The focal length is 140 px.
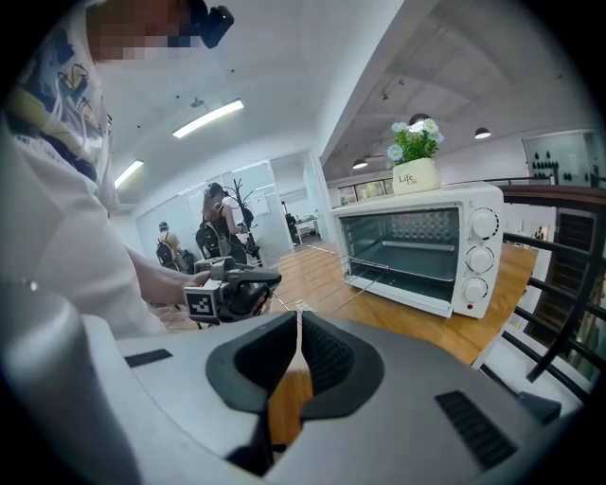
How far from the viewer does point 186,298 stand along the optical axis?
18.8 cm

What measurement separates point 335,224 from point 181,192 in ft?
12.86

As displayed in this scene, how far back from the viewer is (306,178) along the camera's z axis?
3499 millimetres

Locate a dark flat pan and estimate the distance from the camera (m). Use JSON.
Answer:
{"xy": [417, 248], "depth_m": 0.427}

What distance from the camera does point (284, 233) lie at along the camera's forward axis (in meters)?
3.17

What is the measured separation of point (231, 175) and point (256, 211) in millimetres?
998

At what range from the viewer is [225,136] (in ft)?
8.09

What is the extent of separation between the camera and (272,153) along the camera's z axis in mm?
2753

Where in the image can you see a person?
(222, 231)

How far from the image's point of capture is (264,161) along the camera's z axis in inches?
109.83

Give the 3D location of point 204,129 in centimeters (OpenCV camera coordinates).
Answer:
(-212.4, -244.2, 228.3)

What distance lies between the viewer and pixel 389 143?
3.84 m

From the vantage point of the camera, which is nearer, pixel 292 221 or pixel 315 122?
pixel 315 122

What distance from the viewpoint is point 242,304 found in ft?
0.79

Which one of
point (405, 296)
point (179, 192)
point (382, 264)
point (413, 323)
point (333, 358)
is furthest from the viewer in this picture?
point (179, 192)

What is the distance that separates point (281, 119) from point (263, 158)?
941 millimetres

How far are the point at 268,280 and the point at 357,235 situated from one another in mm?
355

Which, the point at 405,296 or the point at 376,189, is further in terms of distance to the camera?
the point at 376,189

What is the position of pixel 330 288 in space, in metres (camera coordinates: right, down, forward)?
(0.107, 0.177, 0.506)
